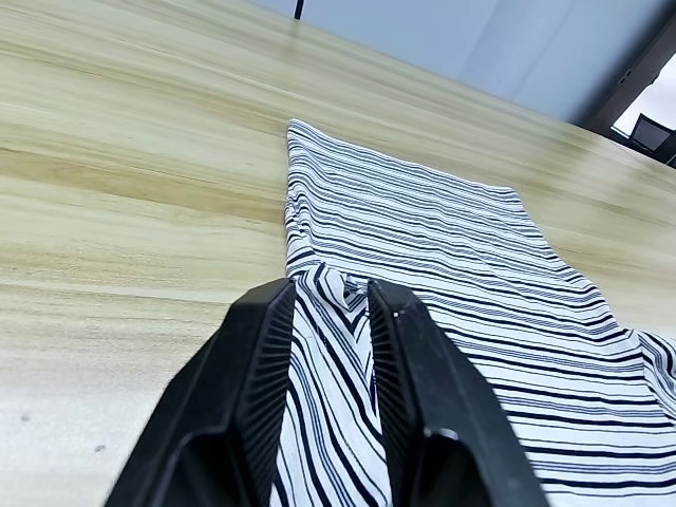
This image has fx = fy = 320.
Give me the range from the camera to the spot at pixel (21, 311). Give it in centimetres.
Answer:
14.0 cm
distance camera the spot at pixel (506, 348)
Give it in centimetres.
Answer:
22.5 cm
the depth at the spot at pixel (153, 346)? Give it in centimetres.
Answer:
15.0 cm
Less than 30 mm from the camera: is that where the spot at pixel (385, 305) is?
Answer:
no
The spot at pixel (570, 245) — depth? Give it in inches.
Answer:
15.0 in
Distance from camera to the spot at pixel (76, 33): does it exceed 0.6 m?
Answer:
no
